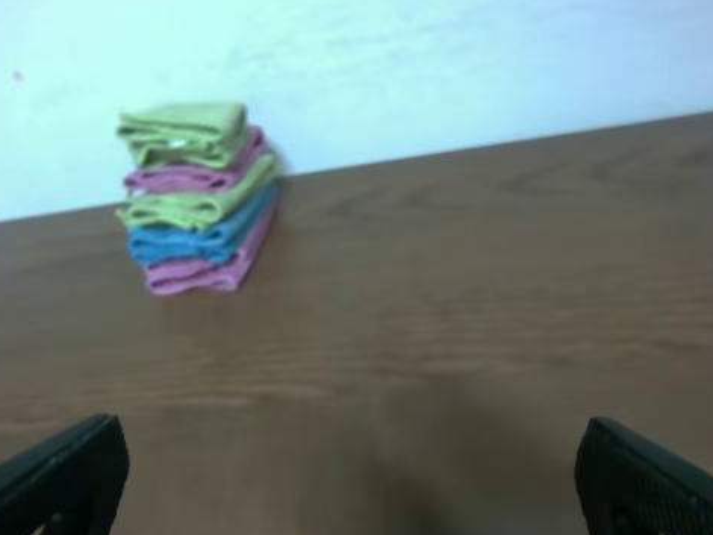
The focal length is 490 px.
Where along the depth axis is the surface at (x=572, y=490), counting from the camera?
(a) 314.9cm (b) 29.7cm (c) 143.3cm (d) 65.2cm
b
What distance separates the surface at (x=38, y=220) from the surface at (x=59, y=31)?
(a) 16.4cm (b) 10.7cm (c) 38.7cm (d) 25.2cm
d
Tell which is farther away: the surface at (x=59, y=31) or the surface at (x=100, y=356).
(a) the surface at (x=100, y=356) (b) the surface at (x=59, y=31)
b
